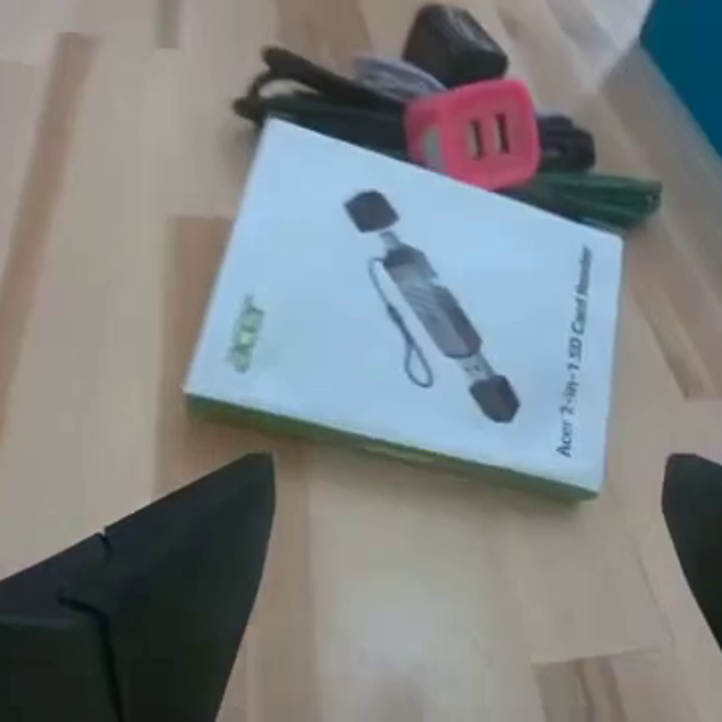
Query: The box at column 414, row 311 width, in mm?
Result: 116 millimetres
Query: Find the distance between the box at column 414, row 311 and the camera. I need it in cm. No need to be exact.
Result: 18 centimetres
